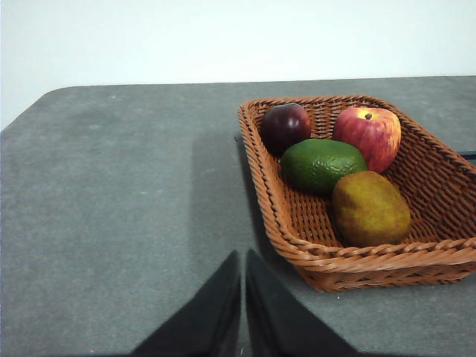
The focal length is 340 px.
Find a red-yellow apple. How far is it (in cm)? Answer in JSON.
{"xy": [368, 134], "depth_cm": 34.1}
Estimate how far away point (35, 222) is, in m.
0.322
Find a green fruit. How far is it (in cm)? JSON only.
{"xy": [323, 163], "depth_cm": 31.5}
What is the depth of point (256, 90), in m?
0.670
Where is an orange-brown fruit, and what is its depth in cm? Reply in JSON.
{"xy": [370, 208], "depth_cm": 26.1}
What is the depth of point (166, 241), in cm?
30.1
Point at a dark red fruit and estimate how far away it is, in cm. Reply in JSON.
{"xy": [285, 126], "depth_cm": 38.1}
